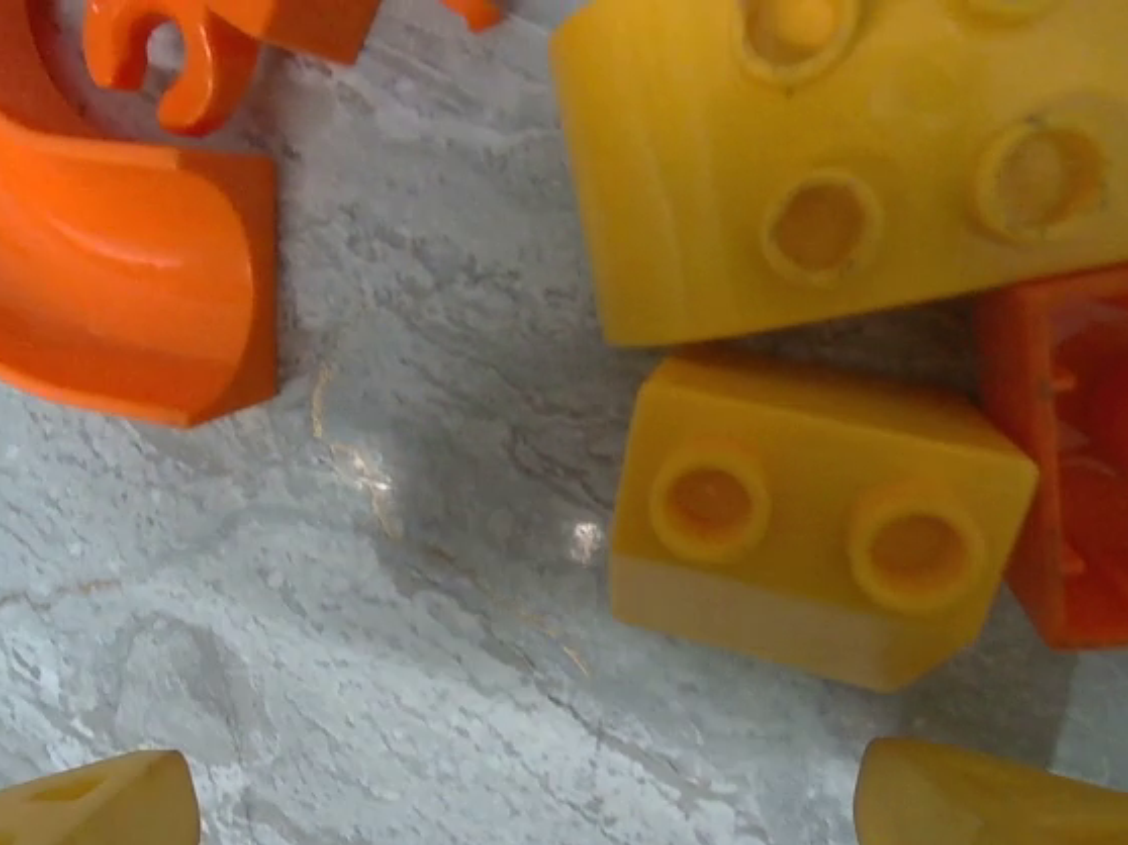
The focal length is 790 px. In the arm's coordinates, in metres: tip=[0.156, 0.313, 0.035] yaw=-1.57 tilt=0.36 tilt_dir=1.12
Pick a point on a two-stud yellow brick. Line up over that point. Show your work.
Two-stud yellow brick: at (819, 516)
Going straight down, the gripper lands at: (572, 697)
Offset right in the picture ≈ 0.029 m
Offset up in the picture ≈ 0.038 m
Picture right, in the arm's axes = (cos(yaw), sin(yaw)) = (cos(-1.57), sin(-1.57)) = (0.001, -1.000)
Picture up, in the arm's axes = (-sin(yaw), cos(yaw)) = (1.000, 0.001)
Move = offset right × picture right + offset up × picture up = 0.029 × (0.001, -1.000) + 0.038 × (1.000, 0.001) = (0.038, -0.029) m
Target = tip + move = (0.156, 0.313) + (0.038, -0.029) = (0.194, 0.284) m
Distance to move = √(0.038² + (-0.029)²) = 0.048 m
Already lined up (within 0.02 m)? 0.048 ≥ 0.02, so no
